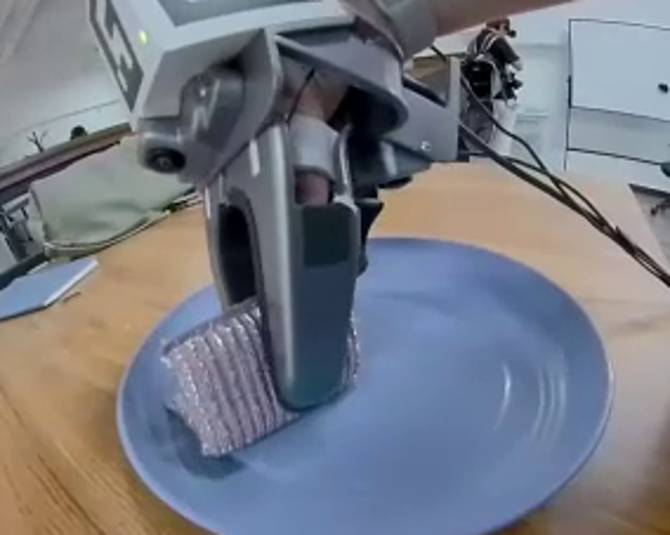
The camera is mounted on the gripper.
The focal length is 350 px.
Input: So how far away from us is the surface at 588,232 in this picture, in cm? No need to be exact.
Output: 37 centimetres
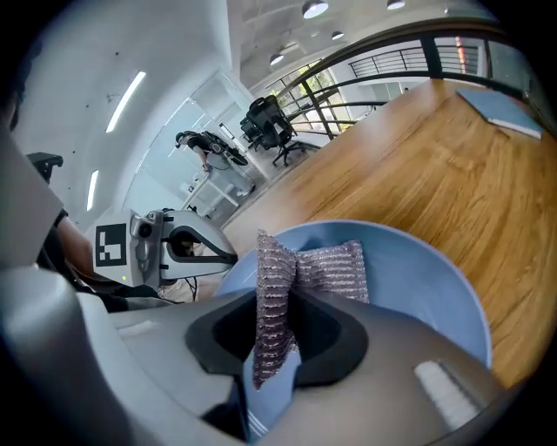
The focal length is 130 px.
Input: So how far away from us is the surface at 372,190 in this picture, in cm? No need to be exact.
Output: 14 centimetres
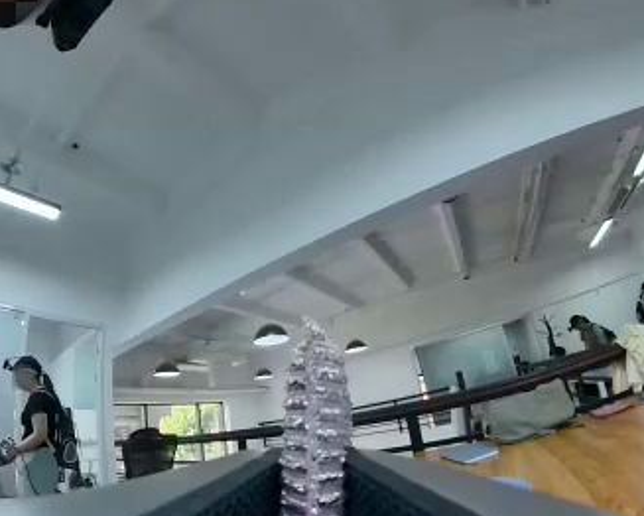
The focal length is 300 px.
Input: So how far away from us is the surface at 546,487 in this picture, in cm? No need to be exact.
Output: 46 centimetres
